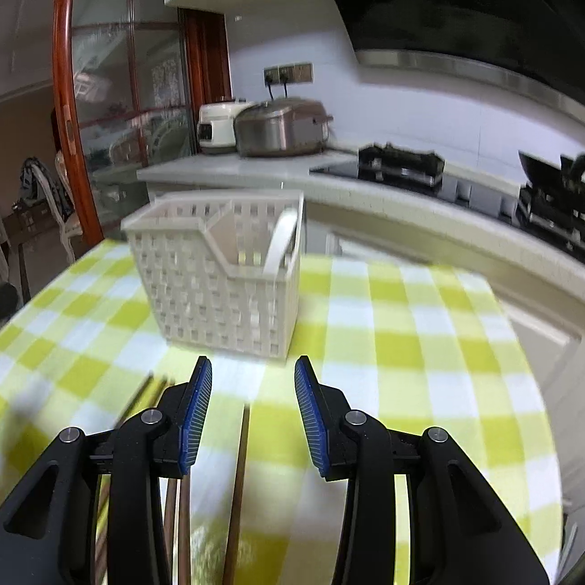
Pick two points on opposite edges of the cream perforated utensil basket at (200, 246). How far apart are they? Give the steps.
Actual size ≈ 16.2 cm
Edges: (205, 345), (213, 190)
Size in pixels = sqrt((213 - 205)^2 + (345 - 190)^2) = 155 px
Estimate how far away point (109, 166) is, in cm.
102.9
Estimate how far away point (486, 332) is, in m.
0.268
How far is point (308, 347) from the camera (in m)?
0.291
